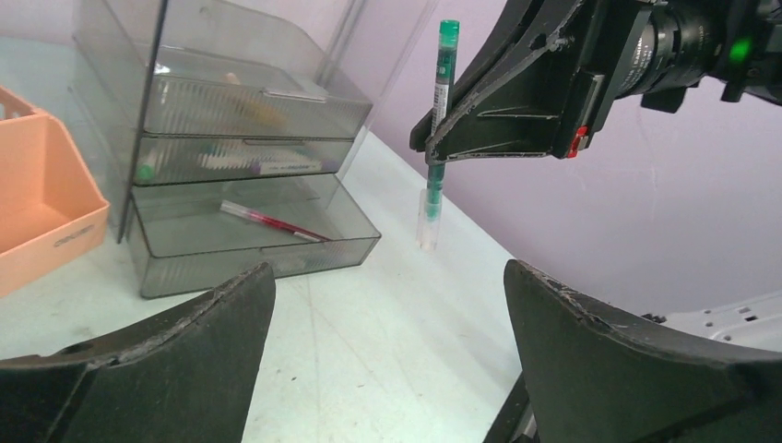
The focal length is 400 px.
Question: If you read the image row by row starting at the bottom edge, which of the red pen @ (229, 207) or the green pen @ (449, 25) comes up first?
A: the red pen
B: the green pen
Answer: A

Question: If this photo were mirrored by mistake, on which side of the green pen @ (449, 25) would the red pen @ (229, 207) appear, right or left?
A: left
B: right
Answer: B

Question: Sliding the green pen @ (449, 25) straight sideways in the image until it meets the red pen @ (229, 207), which direction would it travel: right or left?
A: right
B: left
Answer: B

Question: If the red pen @ (229, 207) is ranked as less distant from the camera than the green pen @ (449, 25), is that ranking correct or wrong?
A: correct
B: wrong
Answer: B

Question: Reading the photo row by row from the bottom, which of the green pen @ (449, 25) or the red pen @ (229, 207) would you reach first?
A: the green pen
B: the red pen
Answer: B

